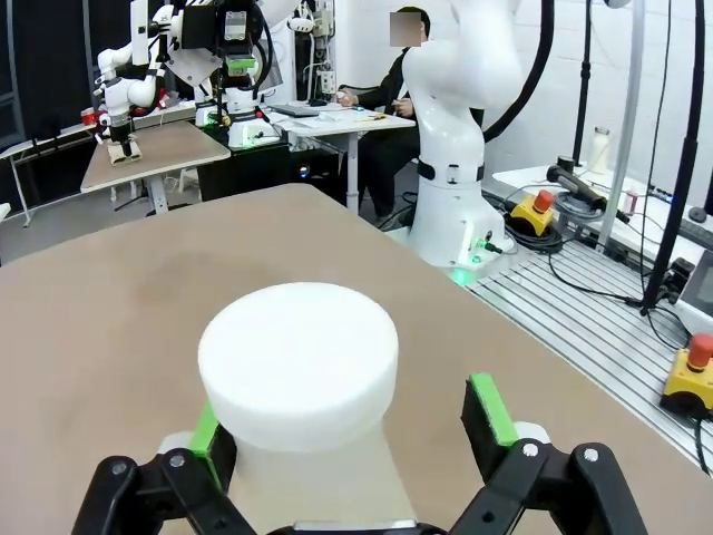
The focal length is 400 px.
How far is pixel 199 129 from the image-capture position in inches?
75.36

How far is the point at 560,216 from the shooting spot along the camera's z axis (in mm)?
847

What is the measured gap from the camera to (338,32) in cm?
383.0

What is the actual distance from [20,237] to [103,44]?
1.811m

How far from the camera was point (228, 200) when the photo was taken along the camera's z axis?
0.667 m

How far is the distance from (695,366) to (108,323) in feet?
2.315

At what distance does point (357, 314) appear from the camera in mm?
113

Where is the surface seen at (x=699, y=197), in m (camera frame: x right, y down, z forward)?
(1.506, -0.340, 1.285)

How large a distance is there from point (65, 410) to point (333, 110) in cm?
205.5

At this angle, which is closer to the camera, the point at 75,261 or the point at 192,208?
the point at 75,261

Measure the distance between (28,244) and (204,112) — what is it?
1.947 metres

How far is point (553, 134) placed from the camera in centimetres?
208.2

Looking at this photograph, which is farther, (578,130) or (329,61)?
(329,61)

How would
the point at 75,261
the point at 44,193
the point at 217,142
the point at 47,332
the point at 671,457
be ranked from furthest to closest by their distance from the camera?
1. the point at 44,193
2. the point at 217,142
3. the point at 75,261
4. the point at 47,332
5. the point at 671,457

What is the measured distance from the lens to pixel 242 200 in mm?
666

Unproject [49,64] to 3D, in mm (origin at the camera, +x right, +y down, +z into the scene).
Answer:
(-2578, -1777, 2340)

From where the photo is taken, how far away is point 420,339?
355 mm

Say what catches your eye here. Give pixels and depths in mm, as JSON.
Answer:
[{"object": "white cap", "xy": [298, 353], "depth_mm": 102}]
